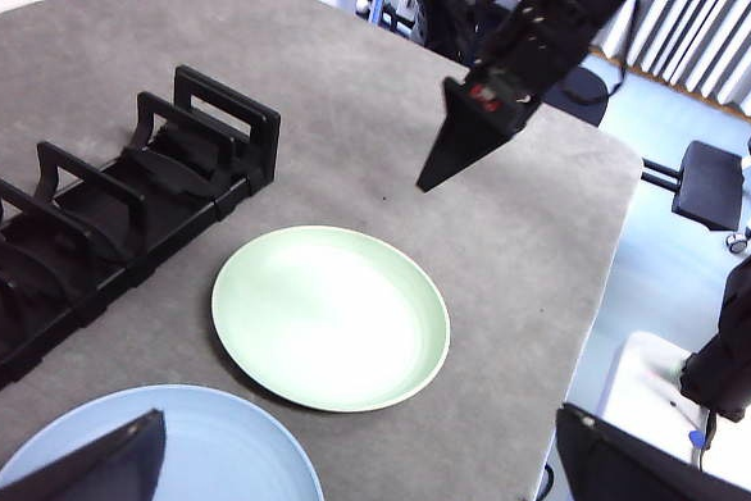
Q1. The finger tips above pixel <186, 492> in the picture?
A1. yes

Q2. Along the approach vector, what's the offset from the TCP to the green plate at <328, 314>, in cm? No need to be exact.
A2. 36 centimeters

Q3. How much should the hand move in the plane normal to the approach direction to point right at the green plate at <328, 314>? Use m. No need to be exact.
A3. left by 0.03 meters; down by 0.11 meters

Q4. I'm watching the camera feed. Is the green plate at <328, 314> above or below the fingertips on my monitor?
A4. above

